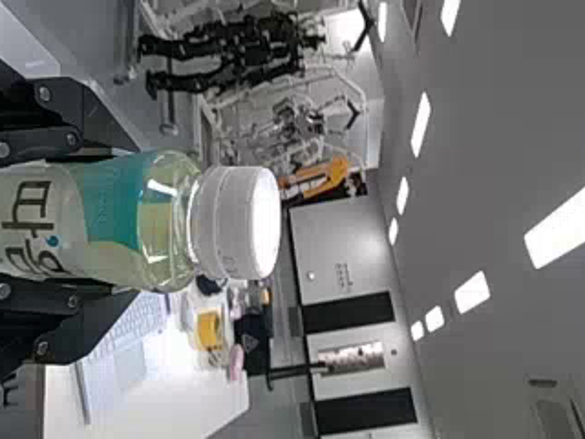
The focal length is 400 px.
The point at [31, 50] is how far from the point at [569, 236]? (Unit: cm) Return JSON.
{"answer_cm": 300.8}
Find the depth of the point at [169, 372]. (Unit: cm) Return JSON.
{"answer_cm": 102.7}
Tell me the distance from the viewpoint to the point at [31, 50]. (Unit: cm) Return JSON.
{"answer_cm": 45.0}
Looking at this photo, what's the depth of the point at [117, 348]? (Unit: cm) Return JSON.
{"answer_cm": 81.0}
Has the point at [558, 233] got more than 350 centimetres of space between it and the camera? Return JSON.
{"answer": false}
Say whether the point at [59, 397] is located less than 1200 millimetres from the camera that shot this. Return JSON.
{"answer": true}
